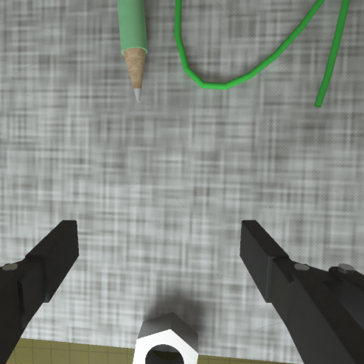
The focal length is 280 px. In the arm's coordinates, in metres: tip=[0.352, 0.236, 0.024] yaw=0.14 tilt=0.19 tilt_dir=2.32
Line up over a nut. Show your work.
Nut: pixel (171, 335)
Where the gripper would land: (167, 222)
Gap right in the picture ≈ 0.004 m
Gap up in the picture ≈ -0.065 m
Picture right, in the arm's axes = (cos(yaw), sin(yaw)) = (cos(0.14), sin(0.14)) = (0.990, 0.140)
Picture up, in the arm's axes = (-sin(yaw), cos(yaw)) = (-0.140, 0.990)
Move = gap right · picture right + gap up · picture up = 0.004 · (0.990, 0.140) + (-0.065) · (-0.140, 0.990) = (0.013, -0.064) m
New position = tip + move = (0.352, 0.236) + (0.013, -0.064) = (0.365, 0.172) m
Length of the move = √(0.013² + (-0.064)²) = 0.065 m
Lined up before moving (within 0.02 m)? 0.065 ≥ 0.02, so no
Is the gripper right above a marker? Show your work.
Marker: pixel (132, 28)
Where the gripper would land: (167, 222)
Gap right in the picture ≈ -0.019 m
Gap up in the picture ≈ 0.121 m
Picture right, in the arm's axes = (cos(yaw), sin(yaw)) = (cos(0.14), sin(0.14)) = (0.990, 0.140)
Picture up, in the arm's axes = (-sin(yaw), cos(yaw)) = (-0.140, 0.990)
Move = gap right · picture right + gap up · picture up = -0.019 · (0.990, 0.140) + 0.121 · (-0.140, 0.990) = (-0.036, 0.117) m
New position = tip + move = (0.352, 0.236) + (-0.036, 0.117) = (0.316, 0.353) m
Length of the move = √((-0.036)² + 0.117²) = 0.122 m
Lined up (within 0.02 m)? 0.122 ≥ 0.02, so no
